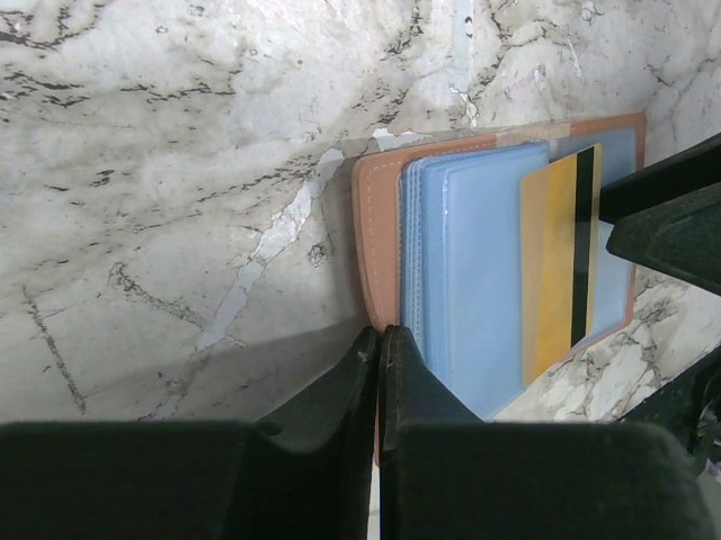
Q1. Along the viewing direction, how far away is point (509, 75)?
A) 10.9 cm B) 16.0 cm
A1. B

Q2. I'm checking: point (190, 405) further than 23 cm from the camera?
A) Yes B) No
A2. B

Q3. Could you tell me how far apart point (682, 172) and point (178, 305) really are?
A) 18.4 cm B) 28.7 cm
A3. A

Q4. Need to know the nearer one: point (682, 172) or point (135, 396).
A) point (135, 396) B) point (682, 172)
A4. A

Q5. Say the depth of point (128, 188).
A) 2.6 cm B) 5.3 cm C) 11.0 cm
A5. C

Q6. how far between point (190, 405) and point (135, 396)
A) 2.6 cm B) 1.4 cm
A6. B

